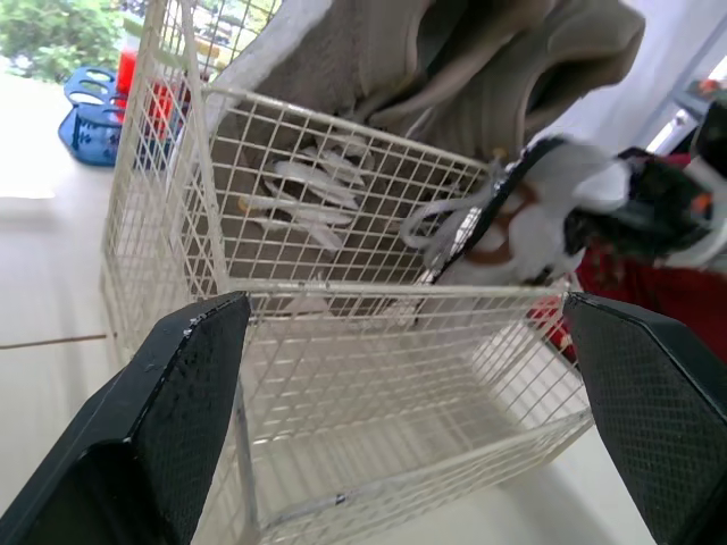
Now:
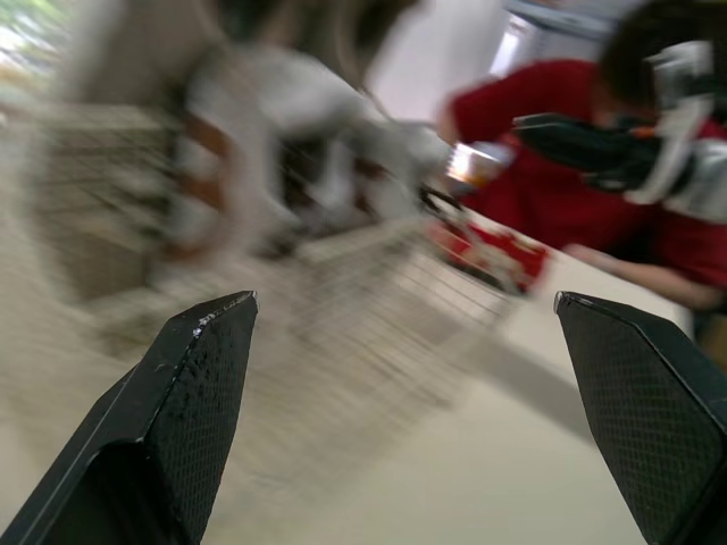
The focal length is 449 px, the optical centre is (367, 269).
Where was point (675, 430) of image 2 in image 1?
on the gripper
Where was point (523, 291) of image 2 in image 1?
hidden
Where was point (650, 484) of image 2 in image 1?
on the gripper
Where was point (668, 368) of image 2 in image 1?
on the gripper
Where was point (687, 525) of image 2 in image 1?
on the gripper
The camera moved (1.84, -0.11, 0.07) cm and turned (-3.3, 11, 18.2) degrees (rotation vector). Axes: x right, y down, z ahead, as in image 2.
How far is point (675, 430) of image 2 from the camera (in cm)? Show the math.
In image 1: it moves with the camera, so can't triangulate
Depth: about 6.3 cm
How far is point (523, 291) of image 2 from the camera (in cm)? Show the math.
In image 1: hidden, so can't triangulate
Depth: about 52.5 cm
